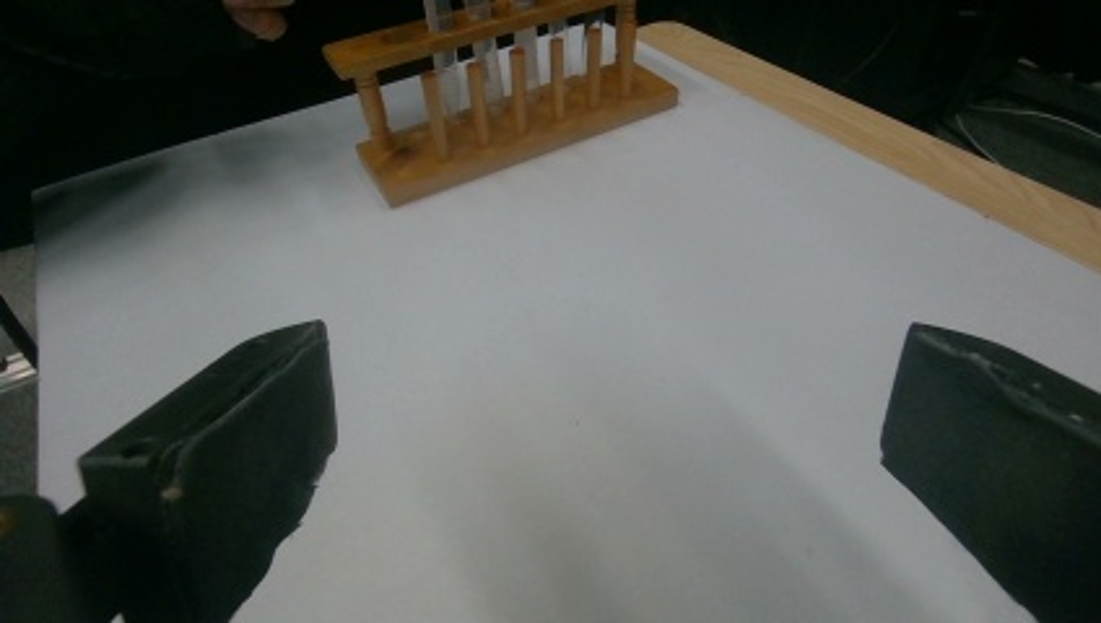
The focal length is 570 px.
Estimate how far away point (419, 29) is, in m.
0.36
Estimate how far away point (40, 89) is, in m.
0.35
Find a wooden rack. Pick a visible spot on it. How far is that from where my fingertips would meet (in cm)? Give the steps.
Where the fingertips would meet: at (594, 343), depth ≈ 11.2 cm
Wooden rack: at (429, 157), depth ≈ 38.9 cm
Ahead = object depth − fingertip depth = 38.9 − 11.2 = 27.7 cm
Right of the fingertips ≈ -9.1 cm
Down from the fingertips ≈ -11.2 cm
Straight-line distance = √(ahead² + right² + down²) = √(27.7² + (-9.1)² + (-11.2)²) = 31.2 cm
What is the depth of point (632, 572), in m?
0.21
